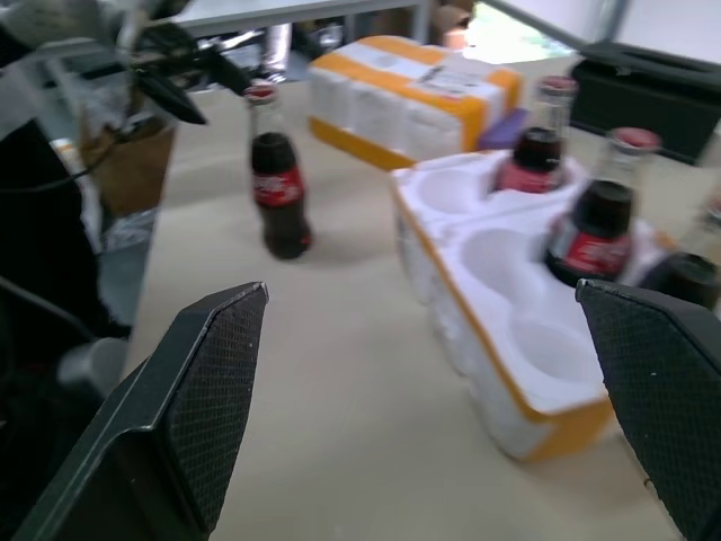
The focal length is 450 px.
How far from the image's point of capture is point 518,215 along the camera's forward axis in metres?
0.371

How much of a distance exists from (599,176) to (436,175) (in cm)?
14.5

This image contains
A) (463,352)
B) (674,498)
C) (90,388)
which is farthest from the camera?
(90,388)

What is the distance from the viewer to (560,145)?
38.0cm

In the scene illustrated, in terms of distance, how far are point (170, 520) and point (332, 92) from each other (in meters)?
0.602

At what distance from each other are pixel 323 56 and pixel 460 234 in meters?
0.407

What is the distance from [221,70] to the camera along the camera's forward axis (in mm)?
467

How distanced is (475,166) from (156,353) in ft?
1.292

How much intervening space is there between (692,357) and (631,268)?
31.2 cm

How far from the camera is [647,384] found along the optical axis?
0.076 m

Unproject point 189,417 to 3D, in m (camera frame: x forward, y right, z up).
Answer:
(0.063, -0.024, -0.021)

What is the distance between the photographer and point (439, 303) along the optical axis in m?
0.364

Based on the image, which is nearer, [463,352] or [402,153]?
[463,352]

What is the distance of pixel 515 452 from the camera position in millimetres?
306

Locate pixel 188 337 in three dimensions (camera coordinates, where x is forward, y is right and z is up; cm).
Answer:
(6.9, -2.6, -1.0)

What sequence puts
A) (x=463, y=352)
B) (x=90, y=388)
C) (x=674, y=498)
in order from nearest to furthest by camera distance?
(x=674, y=498) → (x=463, y=352) → (x=90, y=388)

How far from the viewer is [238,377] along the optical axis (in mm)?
81

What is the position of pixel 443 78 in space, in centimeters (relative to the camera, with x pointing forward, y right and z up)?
(56.7, 11.1, 24.8)

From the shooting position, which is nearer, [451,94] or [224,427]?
[224,427]

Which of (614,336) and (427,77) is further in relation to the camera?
(427,77)

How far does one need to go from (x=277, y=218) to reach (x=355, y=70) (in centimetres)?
27.2

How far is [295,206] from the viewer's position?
17.31 inches

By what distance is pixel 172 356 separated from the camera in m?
0.066
